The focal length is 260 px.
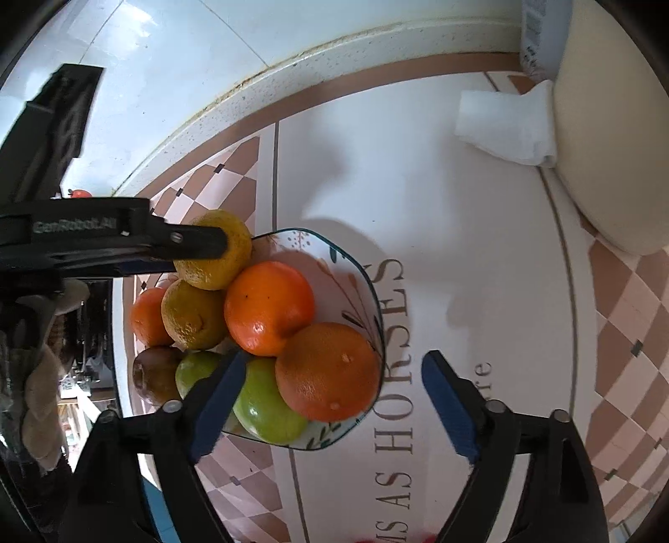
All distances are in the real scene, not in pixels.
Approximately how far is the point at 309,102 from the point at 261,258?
179 mm

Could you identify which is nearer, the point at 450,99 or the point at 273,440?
the point at 273,440

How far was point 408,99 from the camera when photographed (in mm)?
183

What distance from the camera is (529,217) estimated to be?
0.14 metres

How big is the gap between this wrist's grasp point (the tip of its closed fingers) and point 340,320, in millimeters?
47

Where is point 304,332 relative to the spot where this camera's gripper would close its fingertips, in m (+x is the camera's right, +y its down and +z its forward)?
(-0.016, -0.011, 0.003)

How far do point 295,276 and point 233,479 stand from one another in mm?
247

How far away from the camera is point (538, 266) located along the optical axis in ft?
0.44

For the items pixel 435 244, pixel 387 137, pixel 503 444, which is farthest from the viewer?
pixel 387 137

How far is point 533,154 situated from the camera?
127mm

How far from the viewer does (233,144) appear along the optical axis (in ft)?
0.86

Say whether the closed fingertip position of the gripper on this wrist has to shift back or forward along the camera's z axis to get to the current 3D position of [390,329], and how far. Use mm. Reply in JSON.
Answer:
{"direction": "forward", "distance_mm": 42}

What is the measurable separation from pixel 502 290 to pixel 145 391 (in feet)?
1.00

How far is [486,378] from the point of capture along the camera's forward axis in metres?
0.14

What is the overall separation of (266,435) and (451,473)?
5.38 inches

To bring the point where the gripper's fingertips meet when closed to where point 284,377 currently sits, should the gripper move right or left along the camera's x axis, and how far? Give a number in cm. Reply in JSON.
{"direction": "left", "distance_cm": 2.6}

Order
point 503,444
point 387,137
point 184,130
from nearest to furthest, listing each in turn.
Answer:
1. point 503,444
2. point 387,137
3. point 184,130

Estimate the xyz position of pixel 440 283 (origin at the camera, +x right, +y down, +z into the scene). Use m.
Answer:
(0.071, 0.000, 0.161)

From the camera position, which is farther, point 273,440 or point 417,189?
point 417,189

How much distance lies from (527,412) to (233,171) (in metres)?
0.35

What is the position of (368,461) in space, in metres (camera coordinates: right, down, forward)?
(0.027, 0.137, 0.163)

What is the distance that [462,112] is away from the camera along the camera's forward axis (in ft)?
0.50

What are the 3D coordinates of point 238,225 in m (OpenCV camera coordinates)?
(-0.062, -0.038, 0.159)

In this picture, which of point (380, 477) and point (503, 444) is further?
point (380, 477)

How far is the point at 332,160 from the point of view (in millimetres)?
205

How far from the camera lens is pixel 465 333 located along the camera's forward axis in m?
0.15

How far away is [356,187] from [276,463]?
25.3cm
